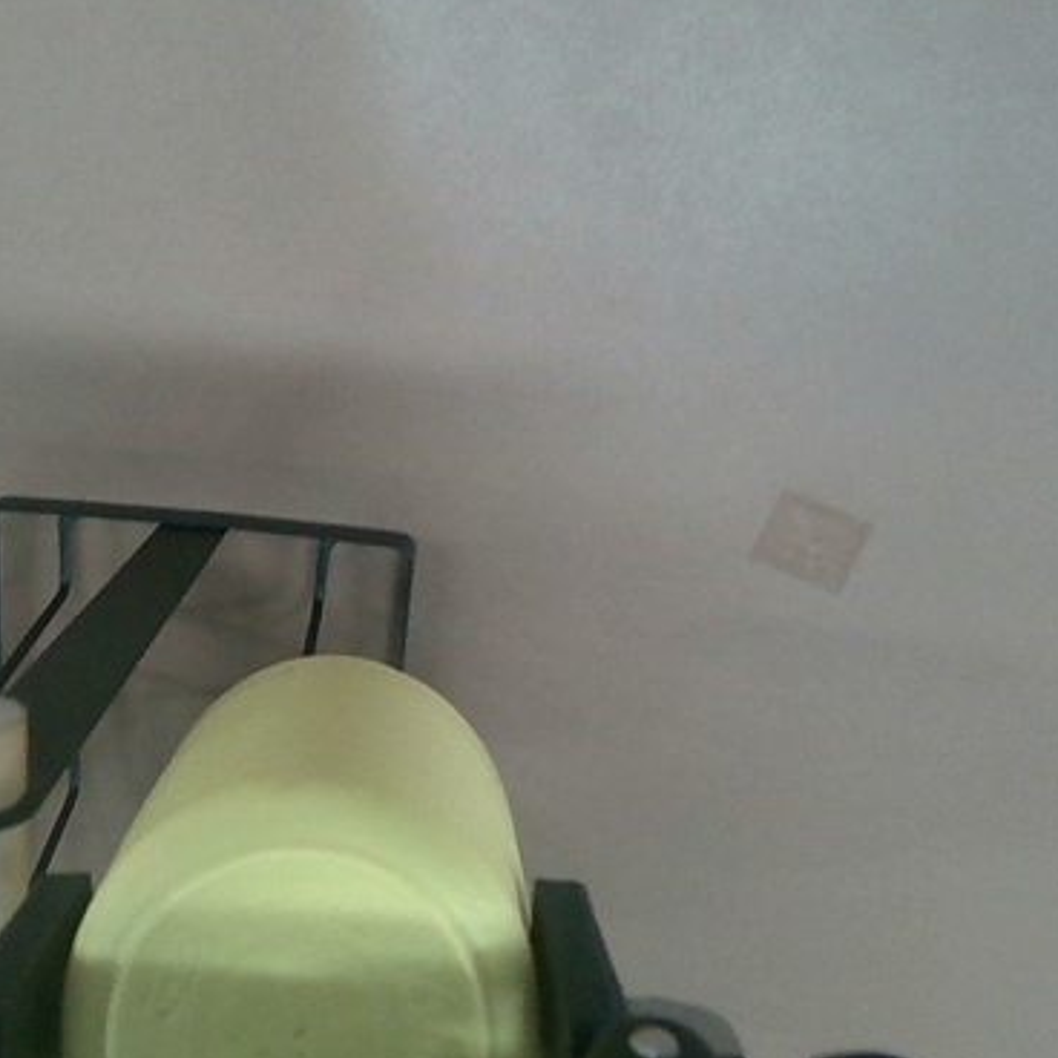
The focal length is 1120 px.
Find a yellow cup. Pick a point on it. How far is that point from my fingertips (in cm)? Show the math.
Where the fingertips would meet: pixel (319, 932), depth ≈ 16.4 cm
Yellow cup: pixel (300, 981), depth ≈ 13.0 cm
Ahead = object depth - fingertip depth = 13.0 - 16.4 = -3.4 cm
Right of the fingertips ≈ 0.0 cm
Down from the fingertips ≈ -0.6 cm
Straight-line distance = √(ahead² + right² + down²) = √((-3.4)² + 0.0² + (-0.6)²) = 3.5 cm
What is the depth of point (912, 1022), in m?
0.37
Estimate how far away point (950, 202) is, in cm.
30.1
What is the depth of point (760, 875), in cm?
35.5
